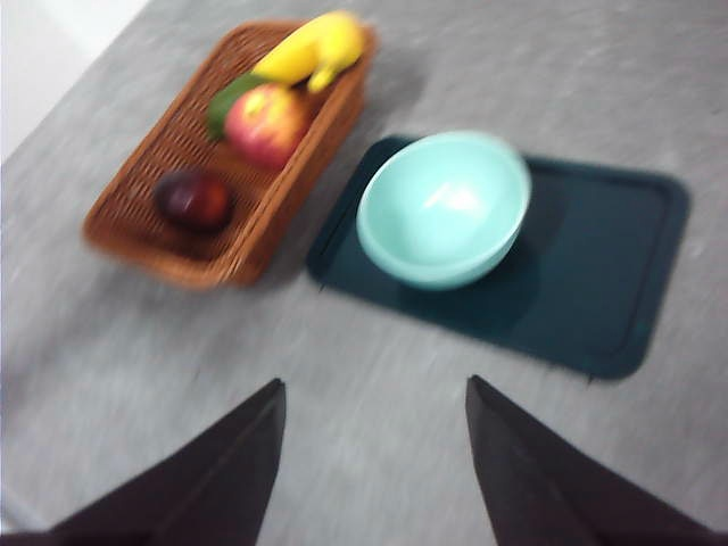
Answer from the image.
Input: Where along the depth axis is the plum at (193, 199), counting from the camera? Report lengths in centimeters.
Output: 45.7
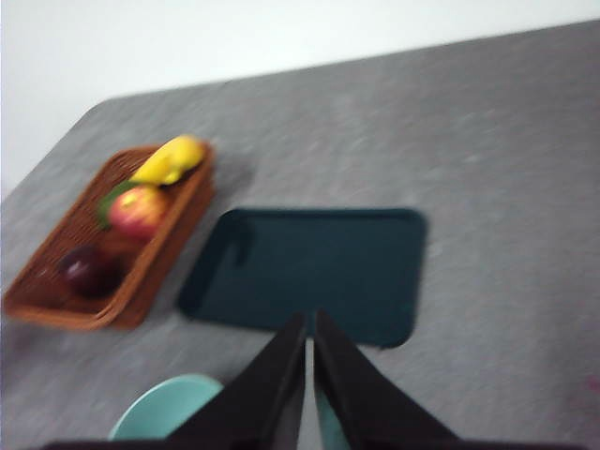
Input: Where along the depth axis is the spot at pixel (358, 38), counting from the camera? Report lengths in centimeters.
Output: 70.5
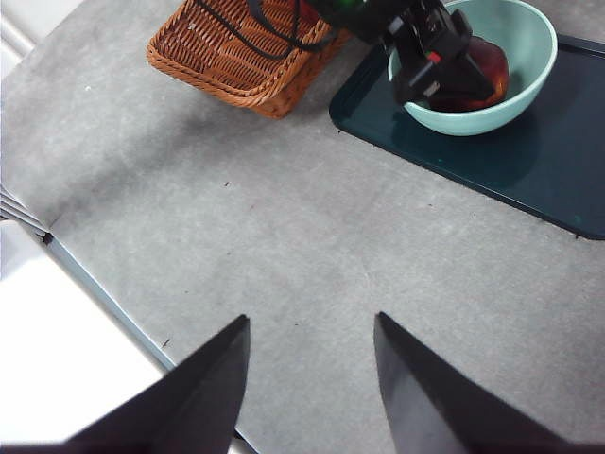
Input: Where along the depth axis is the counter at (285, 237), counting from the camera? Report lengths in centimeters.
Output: 37.3
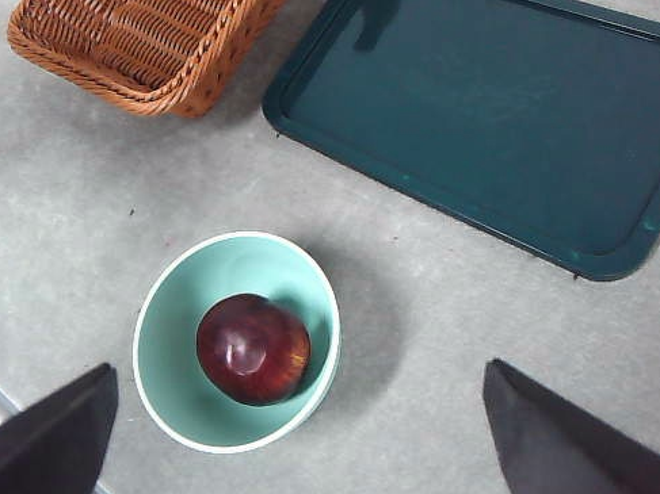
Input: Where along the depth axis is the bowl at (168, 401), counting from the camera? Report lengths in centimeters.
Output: 35.0
